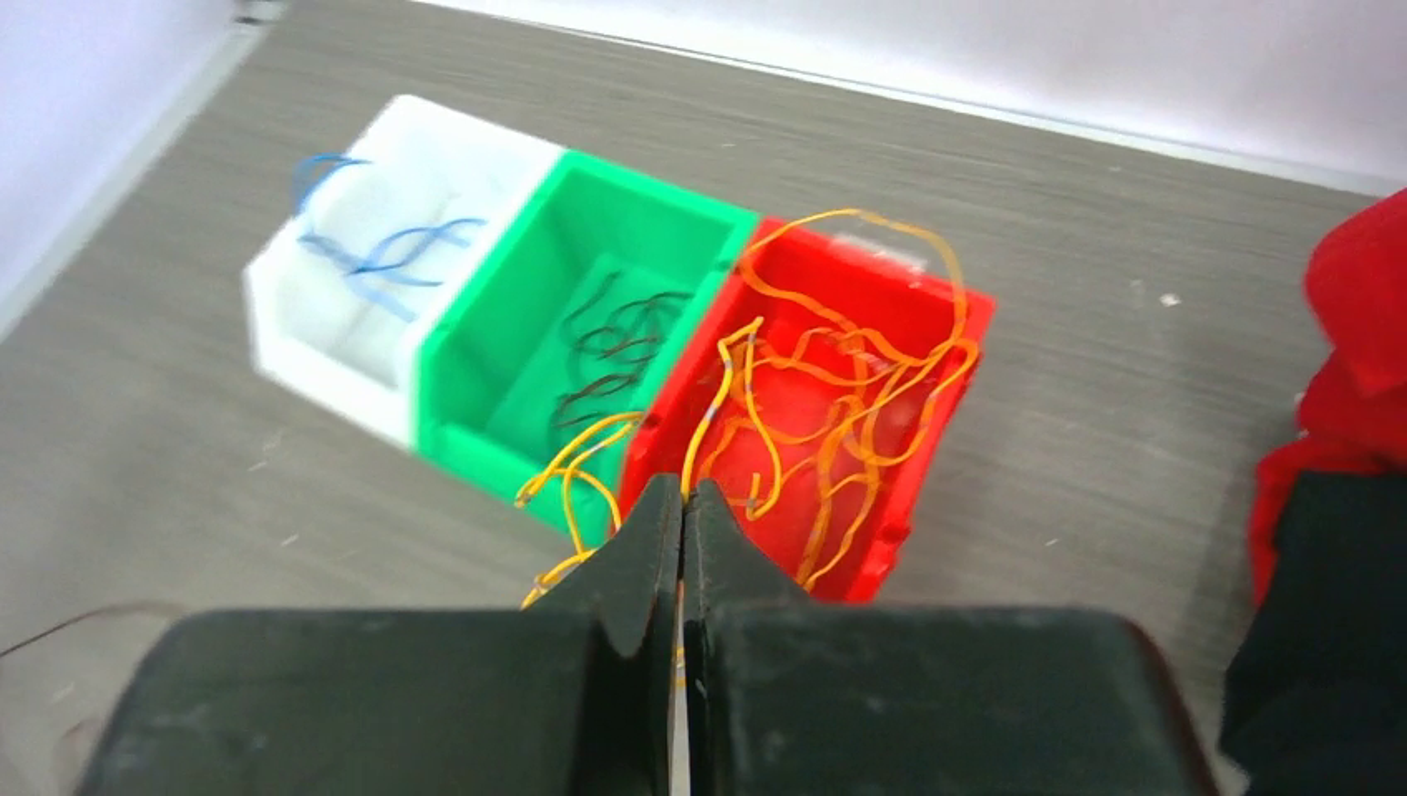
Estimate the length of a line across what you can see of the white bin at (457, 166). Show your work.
Actual size ≈ 18.6 cm
Edges: (307, 398), (454, 112)
Size in pixels = √((454 - 307)² + (398 - 112)²) = 322 px
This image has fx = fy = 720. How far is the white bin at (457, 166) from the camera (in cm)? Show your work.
Distance from the camera = focal length · actual size / size in pixels = 720 · 18.6 / 322 = 41.6 cm
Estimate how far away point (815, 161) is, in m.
0.472
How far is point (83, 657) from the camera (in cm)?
39.0
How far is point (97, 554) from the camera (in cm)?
41.4
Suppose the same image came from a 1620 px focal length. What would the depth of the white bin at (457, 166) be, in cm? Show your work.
Distance from the camera = focal length · actual size / size in pixels = 1620 · 18.6 / 322 = 93.6 cm
